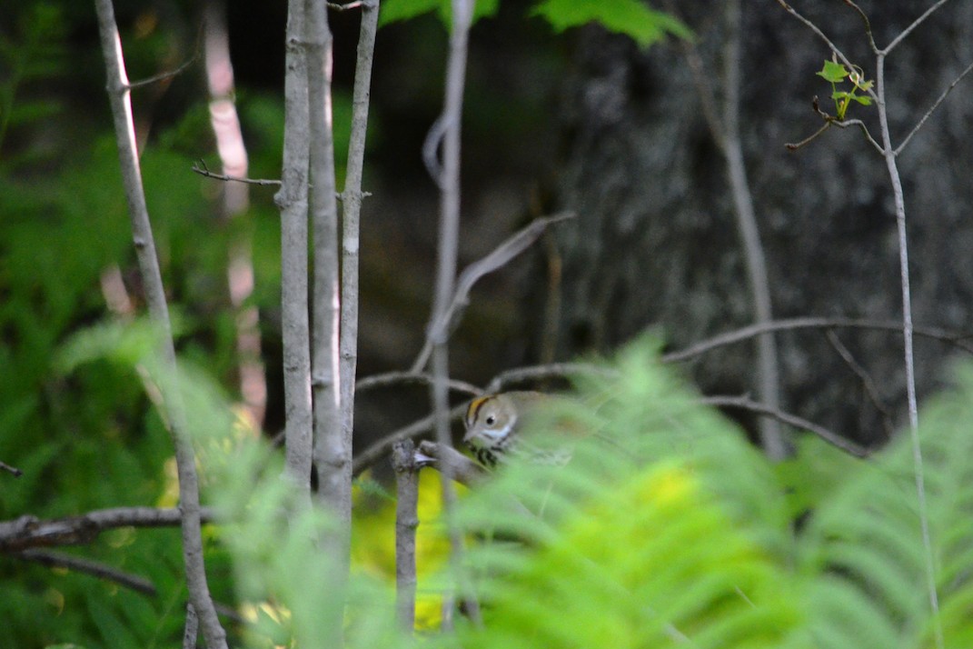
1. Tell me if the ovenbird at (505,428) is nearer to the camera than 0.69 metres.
No.
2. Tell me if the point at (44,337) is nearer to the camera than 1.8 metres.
Yes.
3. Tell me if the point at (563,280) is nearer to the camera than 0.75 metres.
No.
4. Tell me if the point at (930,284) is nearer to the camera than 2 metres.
Yes.
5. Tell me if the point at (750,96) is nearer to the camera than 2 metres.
Yes.
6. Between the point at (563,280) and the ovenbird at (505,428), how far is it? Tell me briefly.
The distance separating the ovenbird at (505,428) and the point at (563,280) is roughly 33.4 centimetres.
